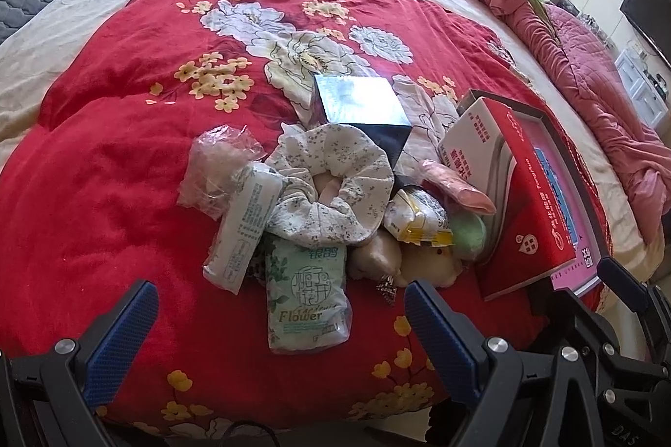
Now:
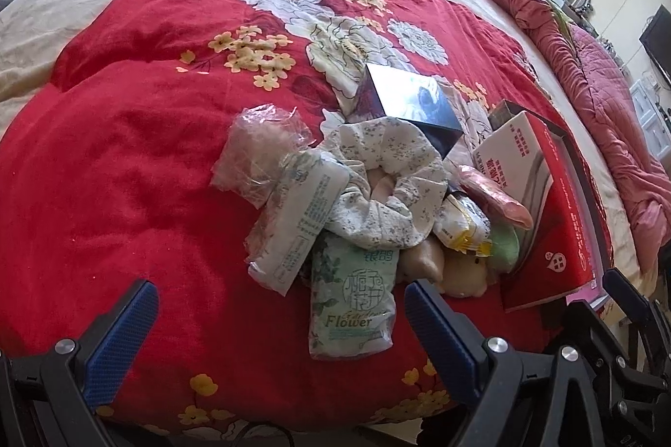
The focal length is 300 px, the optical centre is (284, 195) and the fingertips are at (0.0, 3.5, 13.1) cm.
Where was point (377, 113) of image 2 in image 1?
[322, 121]
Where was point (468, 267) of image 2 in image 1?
[430, 258]
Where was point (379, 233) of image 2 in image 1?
[318, 231]
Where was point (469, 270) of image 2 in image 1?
[432, 261]
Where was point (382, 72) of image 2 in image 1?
[328, 81]
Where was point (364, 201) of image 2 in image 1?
[307, 204]
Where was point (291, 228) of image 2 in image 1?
[233, 233]
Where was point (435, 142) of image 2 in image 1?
[387, 141]
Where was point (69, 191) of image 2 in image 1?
[59, 218]
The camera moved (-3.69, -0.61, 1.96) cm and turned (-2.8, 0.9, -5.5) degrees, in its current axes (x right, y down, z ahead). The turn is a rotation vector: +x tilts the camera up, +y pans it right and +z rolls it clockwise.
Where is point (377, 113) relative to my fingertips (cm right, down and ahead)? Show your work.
Same point in image 1: (322, 121)
Lens distortion: too large to triangulate
Depth by eye ≈ 21.5 cm
Right of the camera ≈ 7.1 cm
Down from the camera ≈ -6.3 cm
From the fingertips = (right, down, depth) - fingertips = (7.1, -6.3, 21.5) - (0.0, 3.5, 13.1) = (7.1, -9.8, 8.4) cm
If I closed now, would that point be between the fingertips? no
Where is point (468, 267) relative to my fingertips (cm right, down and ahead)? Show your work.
Same point in image 1: (430, 258)
Lens distortion: too large to triangulate
Depth by eye ≈ 19.5 cm
Right of the camera ≈ 14.3 cm
Down from the camera ≈ 5.6 cm
From the fingertips = (right, down, depth) - fingertips = (14.3, 5.6, 19.5) - (0.0, 3.5, 13.1) = (14.3, 2.1, 6.4) cm
If I closed now, would that point be between the fingertips? no
